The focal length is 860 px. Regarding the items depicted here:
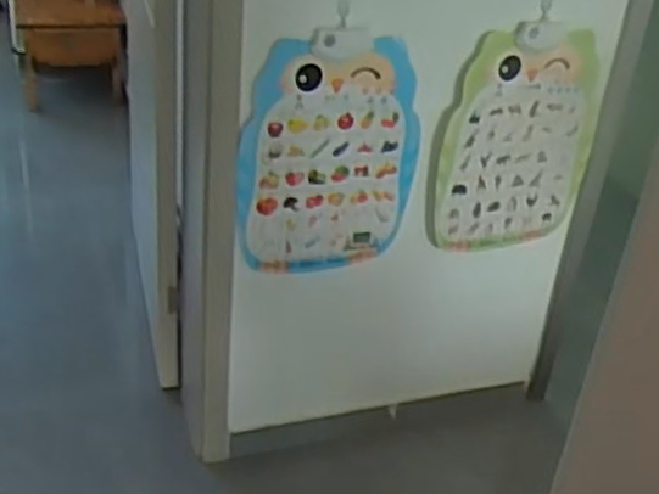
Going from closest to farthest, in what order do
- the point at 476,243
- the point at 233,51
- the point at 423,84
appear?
the point at 233,51, the point at 423,84, the point at 476,243

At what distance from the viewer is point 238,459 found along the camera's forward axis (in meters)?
1.905

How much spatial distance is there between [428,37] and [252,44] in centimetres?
33.6

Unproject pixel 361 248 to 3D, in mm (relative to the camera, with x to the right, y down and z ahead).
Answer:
(64, 4, 1750)

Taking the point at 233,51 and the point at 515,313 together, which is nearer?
the point at 233,51

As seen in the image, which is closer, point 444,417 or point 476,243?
point 476,243

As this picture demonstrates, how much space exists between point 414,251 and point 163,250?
0.537 meters

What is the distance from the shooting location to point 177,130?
1.695 m

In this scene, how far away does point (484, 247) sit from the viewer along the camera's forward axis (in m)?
1.832

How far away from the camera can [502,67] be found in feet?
5.338

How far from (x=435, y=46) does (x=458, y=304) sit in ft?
1.936

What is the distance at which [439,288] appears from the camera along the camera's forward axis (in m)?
1.857

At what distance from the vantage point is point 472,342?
6.382 ft

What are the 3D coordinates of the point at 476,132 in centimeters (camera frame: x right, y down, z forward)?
(28.8, -22.5, 168.0)

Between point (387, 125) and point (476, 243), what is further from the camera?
point (476, 243)

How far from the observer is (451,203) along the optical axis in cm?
173.9

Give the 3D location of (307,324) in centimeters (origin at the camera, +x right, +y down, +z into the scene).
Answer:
(-4.6, 16.3, 182.1)

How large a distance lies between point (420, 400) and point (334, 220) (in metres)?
0.551

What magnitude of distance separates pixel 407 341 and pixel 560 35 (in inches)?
28.75

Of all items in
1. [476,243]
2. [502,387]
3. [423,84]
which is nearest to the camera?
[423,84]

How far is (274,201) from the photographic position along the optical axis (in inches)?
64.00

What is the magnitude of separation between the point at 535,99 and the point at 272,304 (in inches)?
26.12

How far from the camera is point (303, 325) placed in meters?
1.822
